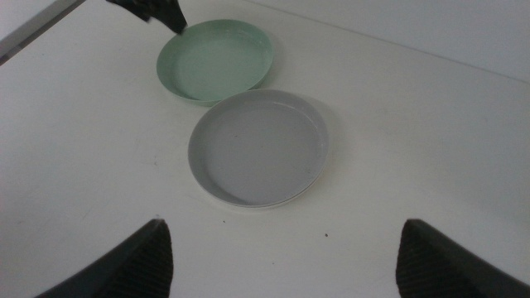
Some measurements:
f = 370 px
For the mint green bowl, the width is 182 mm.
